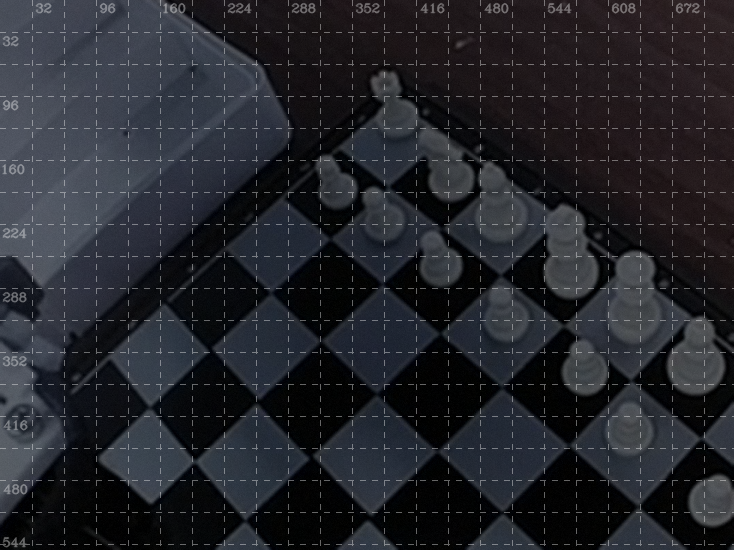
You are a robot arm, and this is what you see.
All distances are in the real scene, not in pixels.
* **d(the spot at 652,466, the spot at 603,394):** 3.1cm
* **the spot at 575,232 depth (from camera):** 29.8cm
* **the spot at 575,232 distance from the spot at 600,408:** 6.0cm
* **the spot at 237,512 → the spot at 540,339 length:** 12.3cm
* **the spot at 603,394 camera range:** 30.7cm
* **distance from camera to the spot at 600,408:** 30.5cm
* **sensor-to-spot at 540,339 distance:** 32.3cm
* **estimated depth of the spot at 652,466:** 29.0cm
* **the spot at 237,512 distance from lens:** 32.0cm
